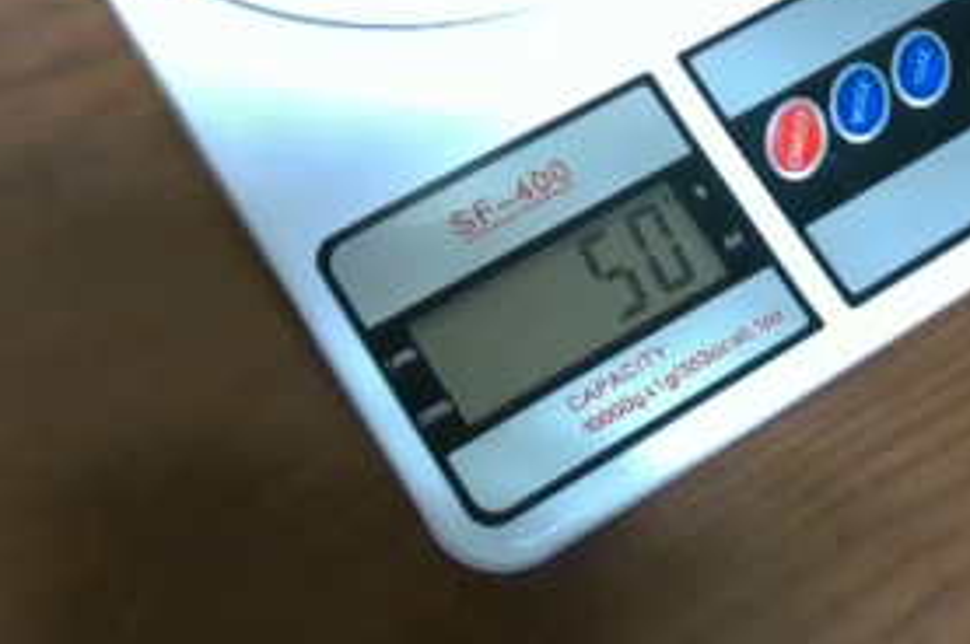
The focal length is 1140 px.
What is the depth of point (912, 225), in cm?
19.9
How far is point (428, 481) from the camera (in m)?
0.178
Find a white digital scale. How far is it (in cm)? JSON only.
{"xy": [639, 131], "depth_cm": 19.7}
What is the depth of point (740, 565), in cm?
19.3
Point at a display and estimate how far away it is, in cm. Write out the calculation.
Position in the image: (632, 264)
Edges: (438, 376), (699, 224)
Size in pixels = sqrt((699 - 438)**2 + (376 - 224)**2) = 302 px
True size ~ 5.1 cm
Distance = focal length * true size / size in pixels = 1140 * 5.1 / 302 = 19.3 cm
